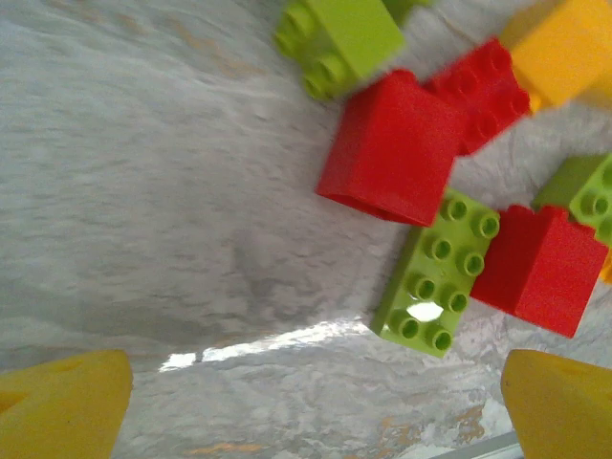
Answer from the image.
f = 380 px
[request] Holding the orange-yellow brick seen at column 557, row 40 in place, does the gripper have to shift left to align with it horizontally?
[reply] No
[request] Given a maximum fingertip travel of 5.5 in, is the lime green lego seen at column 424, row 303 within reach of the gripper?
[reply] Yes
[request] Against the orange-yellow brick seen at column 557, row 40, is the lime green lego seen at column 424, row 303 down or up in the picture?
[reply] down
